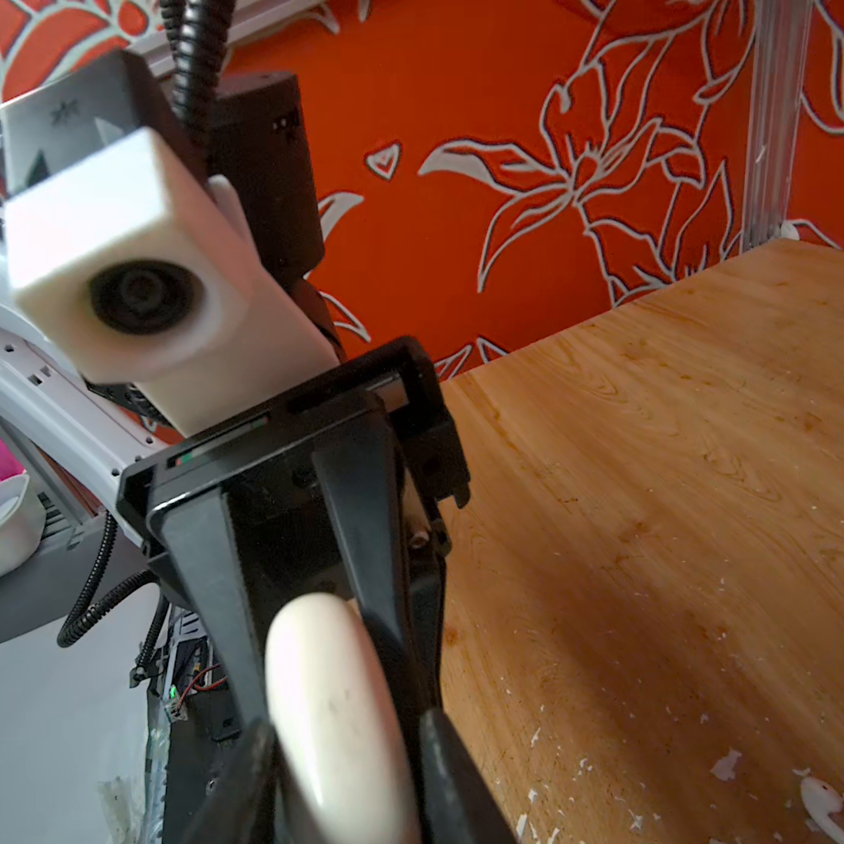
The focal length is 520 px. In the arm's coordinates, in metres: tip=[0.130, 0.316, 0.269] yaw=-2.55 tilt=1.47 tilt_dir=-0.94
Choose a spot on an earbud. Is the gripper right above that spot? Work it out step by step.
Earbud: at (819, 795)
Where the gripper would land: (342, 739)
Offset right in the image ≈ 0.164 m
Offset up in the image ≈ 0.074 m, ignoring height (the point only appears below the landing spot because of the viewpoint)
Image right, in the arm's axes = (cos(yaw), sin(yaw)) = (cos(-2.55), sin(-2.55)) = (-0.830, -0.558)
Image up, in the arm's axes = (-sin(yaw), cos(yaw)) = (0.558, -0.830)
Move = offset right * image right + offset up * image up = 0.164 * (-0.830, -0.558) + 0.074 * (0.558, -0.830) = (-0.095, -0.153) m
New position = tip + move = (0.130, 0.316) + (-0.095, -0.153) = (0.035, 0.163) m
Distance to move = sqrt((-0.095)^2 + (-0.153)^2) = 0.180 m
Lined up (within 0.02 m)? 0.180 >= 0.02, so no
